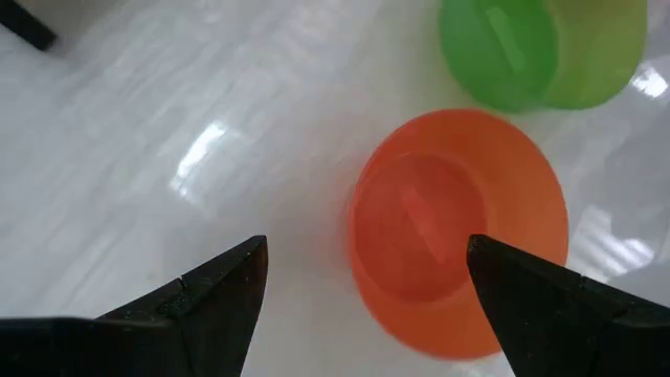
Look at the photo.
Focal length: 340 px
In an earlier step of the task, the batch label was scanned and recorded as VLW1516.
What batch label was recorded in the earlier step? The recorded batch label was VLW1516.
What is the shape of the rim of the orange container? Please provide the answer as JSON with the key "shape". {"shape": "round"}
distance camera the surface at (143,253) 168 millimetres
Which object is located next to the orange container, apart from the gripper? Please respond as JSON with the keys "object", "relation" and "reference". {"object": "green container", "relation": "next to", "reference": "orange container"}
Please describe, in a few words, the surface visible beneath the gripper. A shiny, whitish surface
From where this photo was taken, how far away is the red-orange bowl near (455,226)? 205 millimetres
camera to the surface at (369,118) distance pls 200 millimetres
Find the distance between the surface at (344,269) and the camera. 194 millimetres
